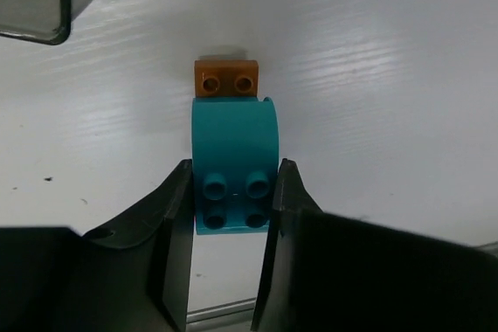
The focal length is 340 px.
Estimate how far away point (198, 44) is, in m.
0.17
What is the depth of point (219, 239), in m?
0.25
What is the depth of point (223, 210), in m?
0.13
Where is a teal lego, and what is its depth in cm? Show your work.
Position in the image: (234, 128)
Endpoints: (235, 98), (235, 232)
Size in the image = 232 - 98 = 134 px
Physical size ≈ 5.5 cm
Depth = focal length · physical size / size in the image = 340 · 5.5 / 134 = 14.0 cm
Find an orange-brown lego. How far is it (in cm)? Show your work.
Position in the image: (218, 77)
Endpoints: (195, 78), (258, 78)
Size in the image = 258 - 195 = 63 px
Physical size ≈ 3.0 cm
Depth = focal length · physical size / size in the image = 340 · 3.0 / 63 = 16.2 cm
